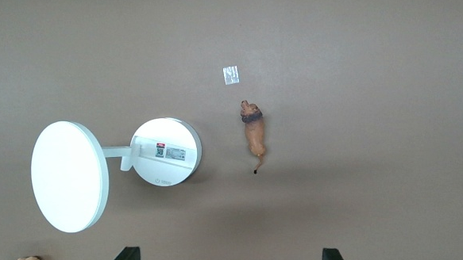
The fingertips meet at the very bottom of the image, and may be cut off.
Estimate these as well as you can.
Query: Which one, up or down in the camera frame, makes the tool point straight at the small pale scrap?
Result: up
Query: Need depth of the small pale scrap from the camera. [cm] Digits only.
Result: 54.1
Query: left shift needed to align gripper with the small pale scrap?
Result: yep
